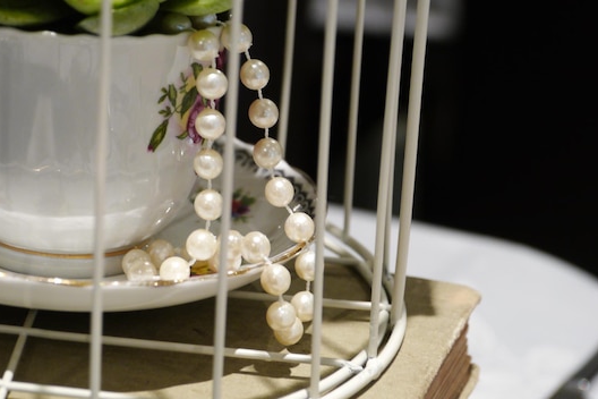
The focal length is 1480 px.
1. In this picture, how far from the camera is the pearl necklace (mm)?
about 405 millimeters
2. How far does the point at column 8, row 342 lie from the point of view of this shot (mm)?
about 405 millimeters
3. How far does the camera sit from the point at column 24, row 100 (mm)?
about 390 millimeters
4. So how far away from us is the point at column 139, row 0 in this picture (mm)?
about 377 millimeters
5. How far is the point at column 8, row 41 from me, looking through this camera (mm)?
about 384 millimeters
